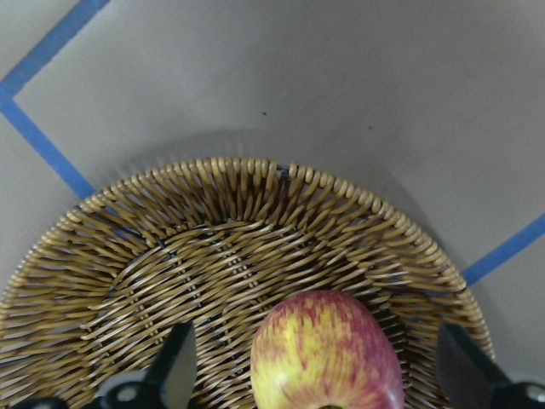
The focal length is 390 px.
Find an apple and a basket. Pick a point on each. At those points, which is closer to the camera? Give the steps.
Apple: at (322, 354), depth ≈ 15.8 cm
Basket: at (207, 242), depth ≈ 19.1 cm
Comparison: 15.8 < 19.1
Answer: apple
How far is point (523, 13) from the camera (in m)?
0.180
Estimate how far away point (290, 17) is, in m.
0.178
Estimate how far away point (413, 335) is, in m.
0.199
